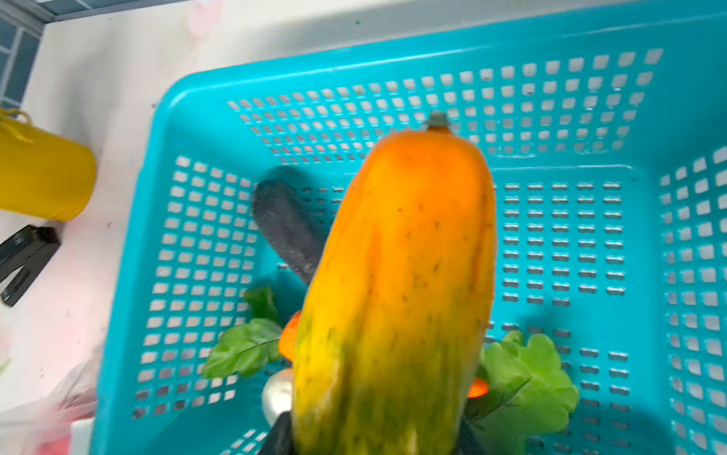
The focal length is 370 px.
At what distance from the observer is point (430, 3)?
1.040ft

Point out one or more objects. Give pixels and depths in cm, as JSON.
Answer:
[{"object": "long orange-and-green vegetable", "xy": [398, 280], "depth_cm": 6.9}]

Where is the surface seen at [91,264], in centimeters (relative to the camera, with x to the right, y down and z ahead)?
(-30.2, 3.8, 41.8)

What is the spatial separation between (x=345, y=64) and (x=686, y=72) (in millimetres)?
166

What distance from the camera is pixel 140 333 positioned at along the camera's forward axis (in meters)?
0.247

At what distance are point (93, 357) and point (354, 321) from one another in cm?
43.9

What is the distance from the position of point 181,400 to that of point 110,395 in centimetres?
4.9

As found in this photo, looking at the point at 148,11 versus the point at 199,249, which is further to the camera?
the point at 148,11

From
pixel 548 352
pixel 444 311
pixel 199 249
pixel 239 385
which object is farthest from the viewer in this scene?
pixel 239 385

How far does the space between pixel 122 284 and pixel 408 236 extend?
245 millimetres

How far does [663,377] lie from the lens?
0.214 metres

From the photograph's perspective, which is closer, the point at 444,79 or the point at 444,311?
the point at 444,311

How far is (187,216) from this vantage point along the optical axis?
27.4cm

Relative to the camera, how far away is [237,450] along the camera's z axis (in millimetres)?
268

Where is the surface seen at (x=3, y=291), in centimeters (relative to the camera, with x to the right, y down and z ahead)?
(-42.7, 7.0, 44.5)

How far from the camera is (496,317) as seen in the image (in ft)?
0.842

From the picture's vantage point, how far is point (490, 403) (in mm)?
243

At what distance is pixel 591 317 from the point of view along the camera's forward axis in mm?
237
